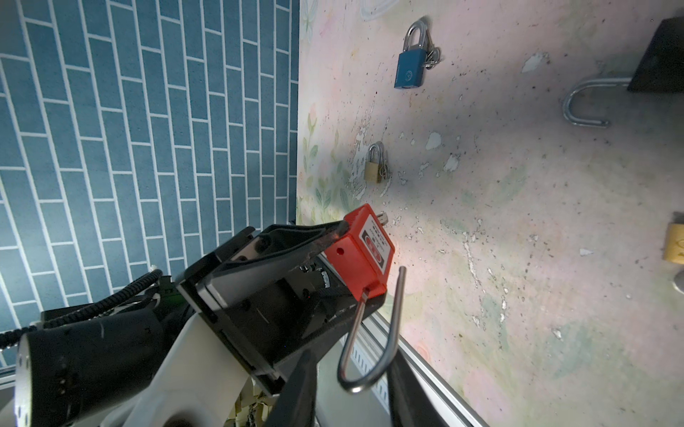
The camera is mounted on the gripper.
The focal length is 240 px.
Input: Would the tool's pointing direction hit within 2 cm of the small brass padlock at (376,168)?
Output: no
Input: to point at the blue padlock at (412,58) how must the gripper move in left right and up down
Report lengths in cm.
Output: Shift it 7.6 cm right and 12.1 cm up.
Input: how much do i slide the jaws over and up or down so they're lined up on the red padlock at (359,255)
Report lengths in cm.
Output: Go 0.8 cm right and 1.5 cm up.
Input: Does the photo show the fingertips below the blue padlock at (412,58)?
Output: Yes.
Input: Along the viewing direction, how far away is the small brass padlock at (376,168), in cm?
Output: Depth: 35.2 cm.
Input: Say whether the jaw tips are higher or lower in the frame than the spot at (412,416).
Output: The jaw tips are higher in the frame.
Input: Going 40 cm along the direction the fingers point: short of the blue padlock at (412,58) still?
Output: no
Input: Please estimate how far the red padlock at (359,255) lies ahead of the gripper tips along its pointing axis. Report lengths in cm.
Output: It's 4.6 cm.
